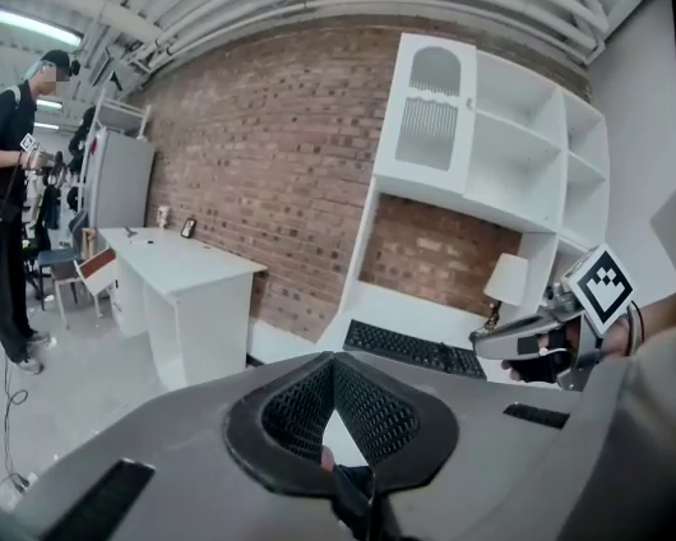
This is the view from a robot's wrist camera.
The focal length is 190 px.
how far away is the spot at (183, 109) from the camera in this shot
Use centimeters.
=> 111.3 centimeters.
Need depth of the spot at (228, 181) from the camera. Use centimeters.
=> 110.1 centimeters.
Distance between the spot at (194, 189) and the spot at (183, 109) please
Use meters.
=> 0.911 meters.
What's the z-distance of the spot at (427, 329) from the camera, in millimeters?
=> 776 millimeters.
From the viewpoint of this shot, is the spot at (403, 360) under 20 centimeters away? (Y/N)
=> N.
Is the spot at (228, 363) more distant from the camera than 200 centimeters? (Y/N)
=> N.
